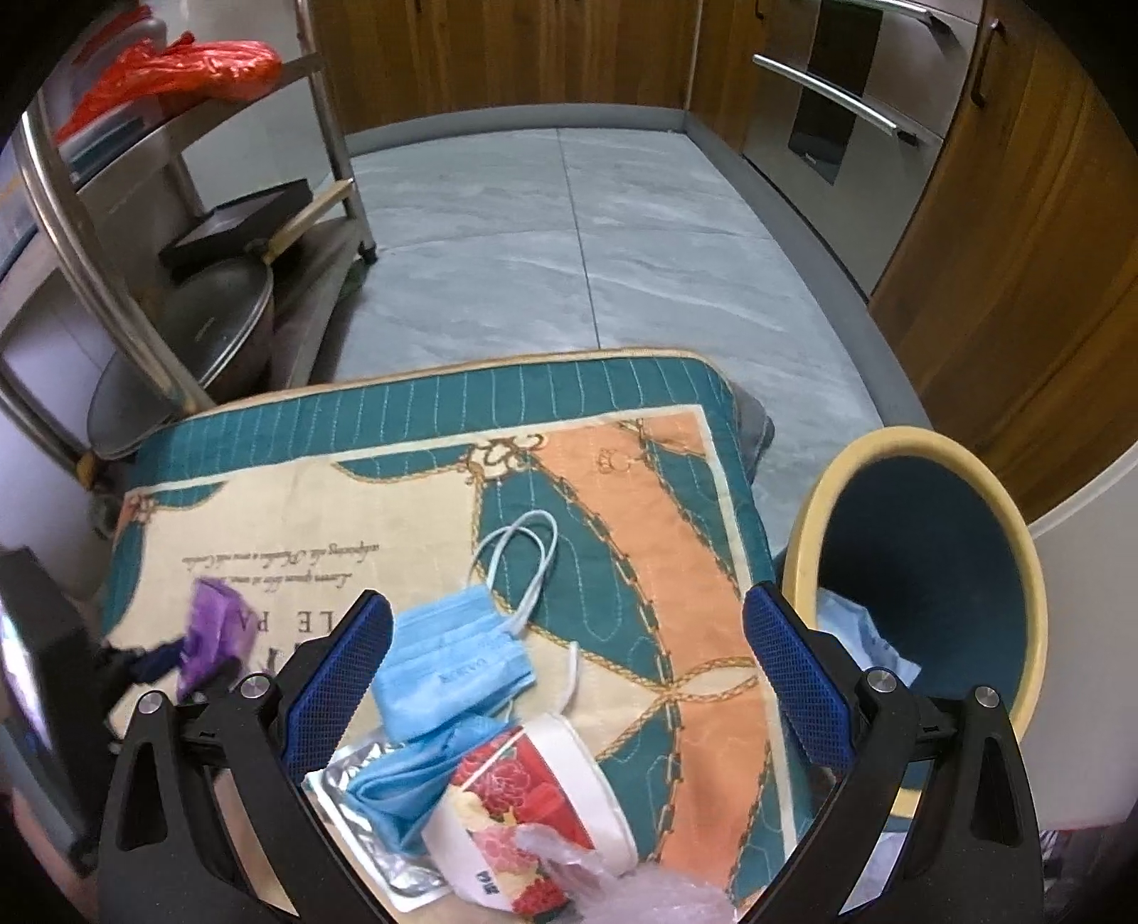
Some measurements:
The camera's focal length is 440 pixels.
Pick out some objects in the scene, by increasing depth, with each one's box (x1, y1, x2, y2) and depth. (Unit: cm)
1. blue face mask: [346, 715, 509, 856], 12.9 cm
2. red floral paper cup: [423, 715, 637, 916], 14.5 cm
3. blue face mask: [372, 510, 558, 742], 18.4 cm

